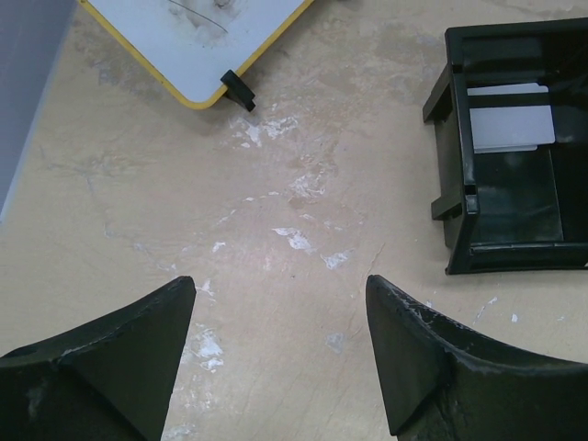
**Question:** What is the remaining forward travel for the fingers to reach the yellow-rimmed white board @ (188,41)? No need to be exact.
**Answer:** 0.24 m

